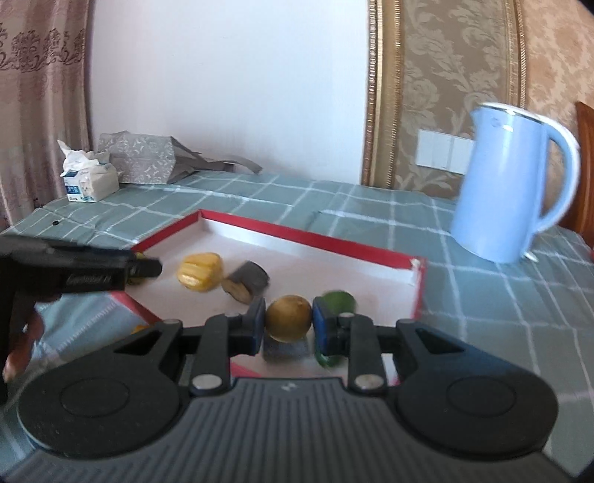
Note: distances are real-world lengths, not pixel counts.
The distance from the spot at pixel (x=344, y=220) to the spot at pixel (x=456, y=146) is 37.8 cm.
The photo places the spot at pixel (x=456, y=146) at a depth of 55.3 cm.
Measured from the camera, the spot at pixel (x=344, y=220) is 44.9 cm away.
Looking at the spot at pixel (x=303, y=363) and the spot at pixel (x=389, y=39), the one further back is the spot at pixel (x=389, y=39).
